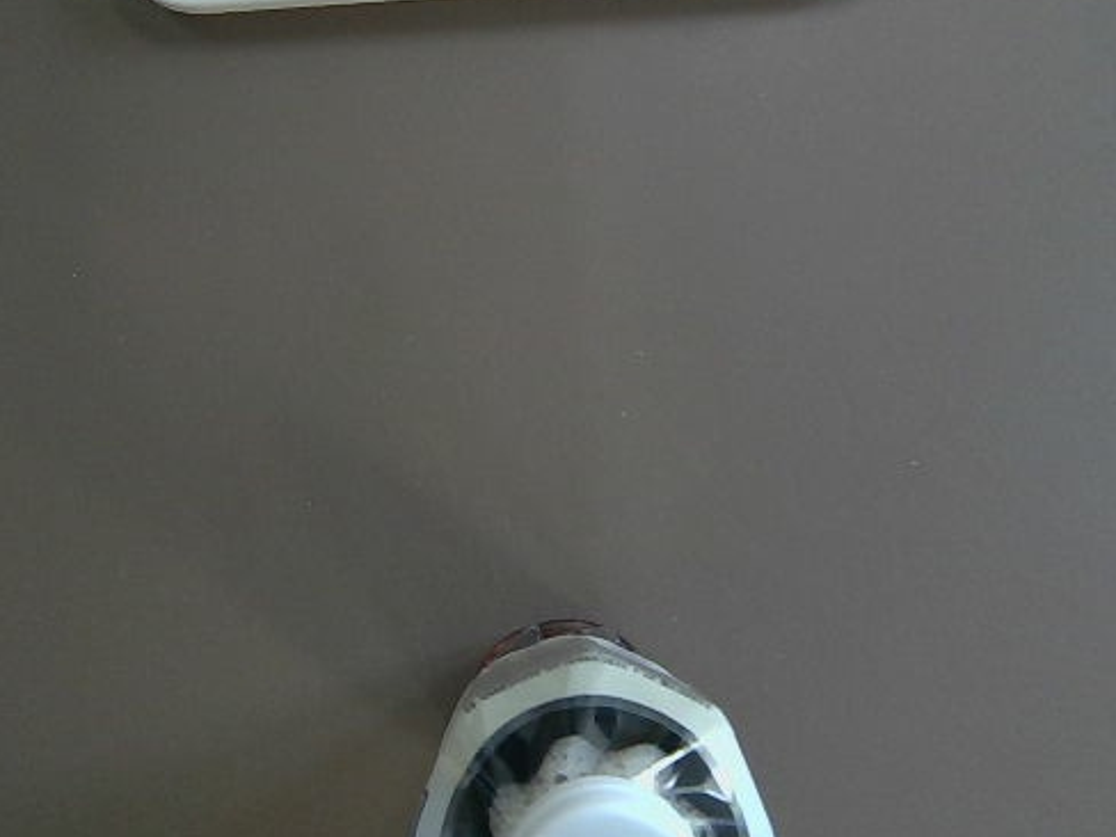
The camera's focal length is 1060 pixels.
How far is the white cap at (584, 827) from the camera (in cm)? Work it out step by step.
Actual size ≈ 2.9 cm
Edge pixels: (515, 827), (689, 827)
Size in the image = 689 − 515 = 174 px
Depth = focal length × actual size ÷ size in the image = 1060 × 2.9 ÷ 174 = 17.7 cm
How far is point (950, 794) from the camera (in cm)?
34.2
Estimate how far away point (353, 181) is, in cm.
38.7
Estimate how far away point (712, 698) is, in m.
0.348
